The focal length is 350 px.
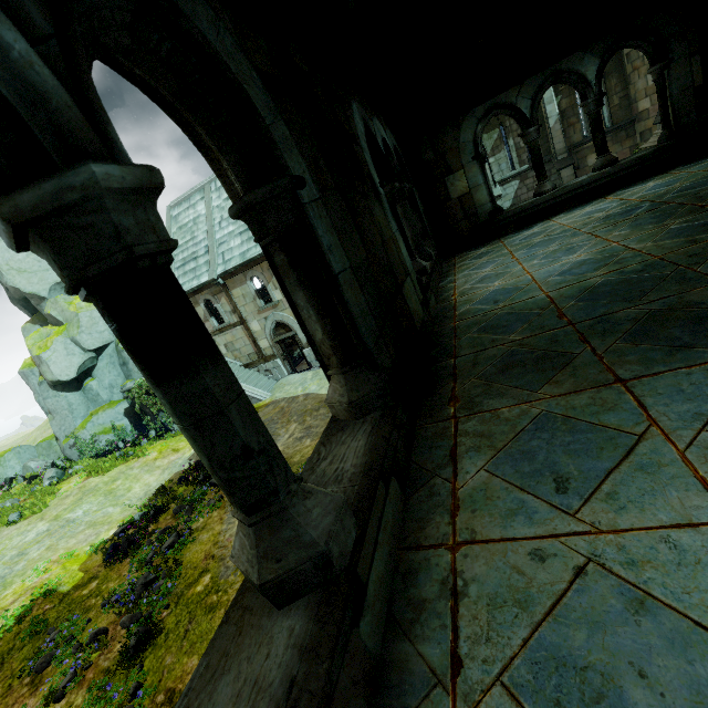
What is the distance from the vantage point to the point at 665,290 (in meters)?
2.45

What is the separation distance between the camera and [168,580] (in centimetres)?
1018

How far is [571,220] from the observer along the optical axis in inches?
220

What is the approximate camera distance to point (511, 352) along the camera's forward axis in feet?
8.50

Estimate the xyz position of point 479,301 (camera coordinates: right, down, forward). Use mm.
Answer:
(1401, -586, 3949)

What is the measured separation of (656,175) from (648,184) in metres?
0.62

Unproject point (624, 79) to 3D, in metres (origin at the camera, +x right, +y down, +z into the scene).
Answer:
(12.99, -13.20, 17.00)

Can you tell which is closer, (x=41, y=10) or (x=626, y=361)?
(x=41, y=10)

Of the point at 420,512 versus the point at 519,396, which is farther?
the point at 519,396

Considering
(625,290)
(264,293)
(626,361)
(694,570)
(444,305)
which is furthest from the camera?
(264,293)

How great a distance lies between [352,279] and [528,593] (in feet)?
5.07

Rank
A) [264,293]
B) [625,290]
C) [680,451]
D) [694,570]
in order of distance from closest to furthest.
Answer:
[694,570] → [680,451] → [625,290] → [264,293]

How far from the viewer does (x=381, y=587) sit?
4.22ft

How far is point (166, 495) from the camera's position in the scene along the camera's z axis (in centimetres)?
1487

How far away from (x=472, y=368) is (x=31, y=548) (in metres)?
20.1

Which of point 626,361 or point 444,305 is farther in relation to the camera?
point 444,305

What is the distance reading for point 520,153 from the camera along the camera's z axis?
19203mm

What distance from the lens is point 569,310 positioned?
110 inches

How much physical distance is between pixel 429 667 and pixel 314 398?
17.1 metres

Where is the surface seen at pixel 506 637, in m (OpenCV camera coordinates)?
(0.45, 0.84, 1.05)

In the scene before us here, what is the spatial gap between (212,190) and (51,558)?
820 inches

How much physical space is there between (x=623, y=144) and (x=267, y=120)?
77.3 feet

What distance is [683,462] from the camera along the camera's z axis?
1.30 meters
